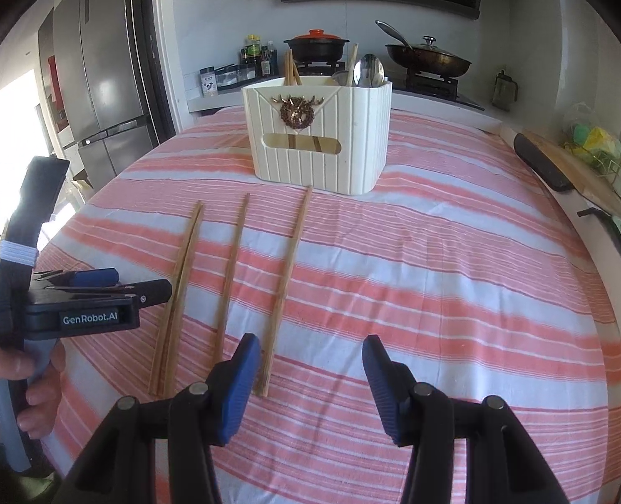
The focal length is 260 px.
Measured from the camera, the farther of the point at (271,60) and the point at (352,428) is the point at (271,60).
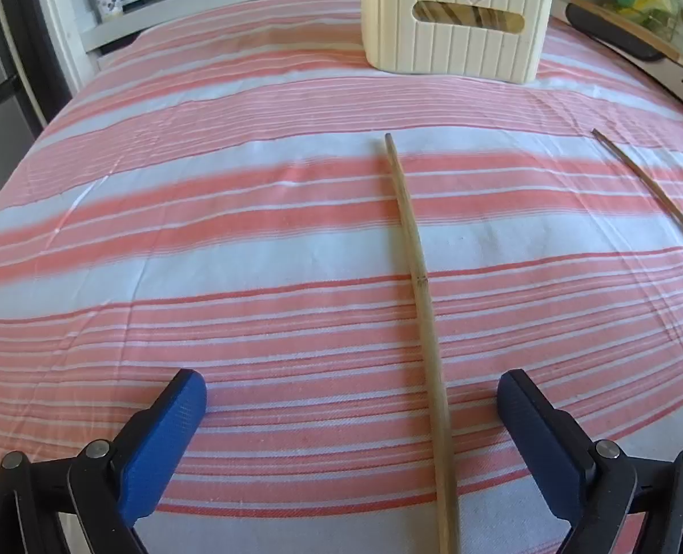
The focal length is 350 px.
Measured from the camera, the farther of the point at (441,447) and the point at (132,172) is the point at (132,172).
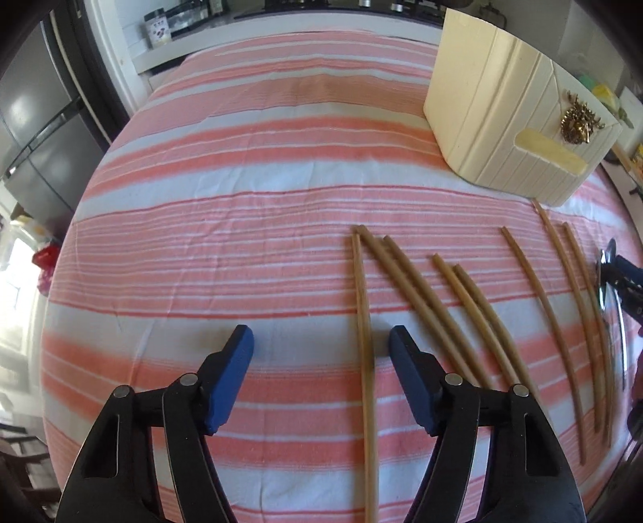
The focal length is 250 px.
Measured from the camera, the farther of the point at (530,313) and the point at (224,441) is the point at (530,313).
